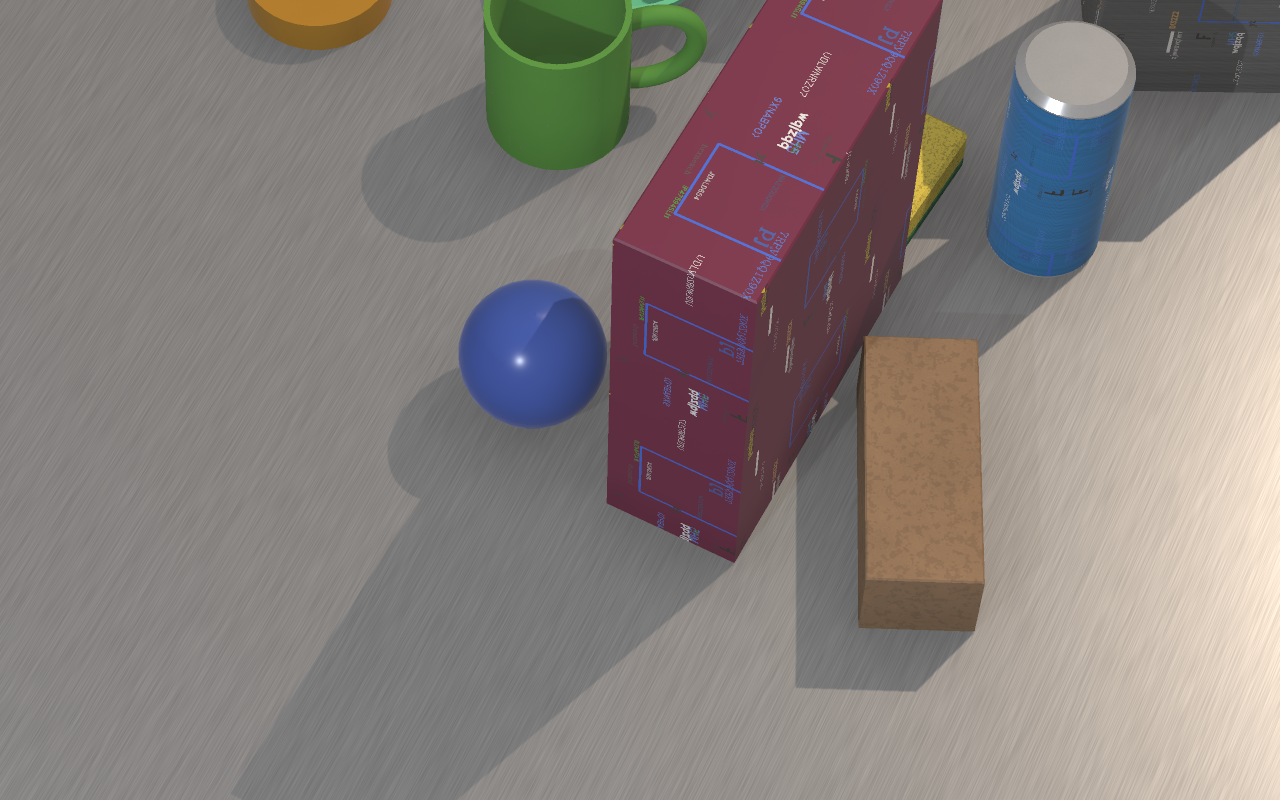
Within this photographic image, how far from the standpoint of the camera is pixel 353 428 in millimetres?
1604

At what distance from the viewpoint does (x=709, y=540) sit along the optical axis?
1566mm

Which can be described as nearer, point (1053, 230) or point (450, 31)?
point (1053, 230)

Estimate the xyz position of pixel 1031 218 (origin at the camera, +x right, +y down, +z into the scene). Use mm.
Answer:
(178, -82, 1612)

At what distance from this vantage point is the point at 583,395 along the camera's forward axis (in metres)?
1.571

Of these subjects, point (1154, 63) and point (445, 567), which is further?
point (1154, 63)

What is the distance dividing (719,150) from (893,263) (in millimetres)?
211

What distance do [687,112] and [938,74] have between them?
12.4cm

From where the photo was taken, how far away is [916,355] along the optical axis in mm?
1576

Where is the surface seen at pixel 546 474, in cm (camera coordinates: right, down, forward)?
(-4.2, 3.3, 159.4)

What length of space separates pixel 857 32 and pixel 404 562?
0.314m

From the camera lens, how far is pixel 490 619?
155.5cm

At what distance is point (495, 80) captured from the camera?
64.79 inches

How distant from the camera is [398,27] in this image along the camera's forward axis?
67.80 inches

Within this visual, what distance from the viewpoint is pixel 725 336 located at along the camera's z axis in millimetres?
1422

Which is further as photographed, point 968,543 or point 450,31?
point 450,31

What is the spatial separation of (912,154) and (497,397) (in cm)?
21.1
